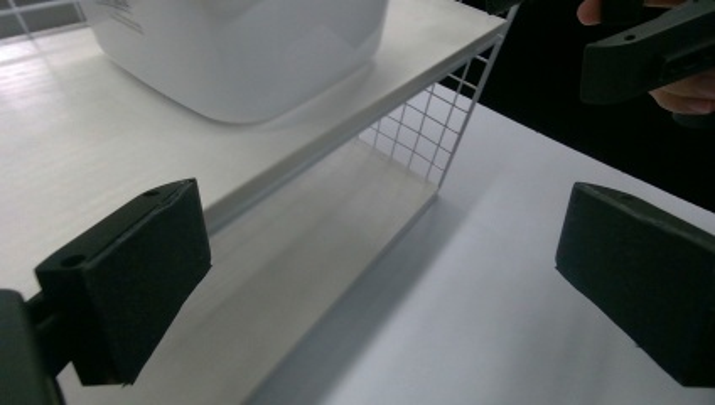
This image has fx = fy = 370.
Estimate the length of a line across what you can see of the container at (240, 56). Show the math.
Real size ≈ 12.0 cm
Edge pixels: (115, 61), (366, 61)
Apparent size = 366 - 115 = 251 px
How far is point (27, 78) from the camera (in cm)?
16.1
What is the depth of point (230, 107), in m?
0.146
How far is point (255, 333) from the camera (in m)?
0.280
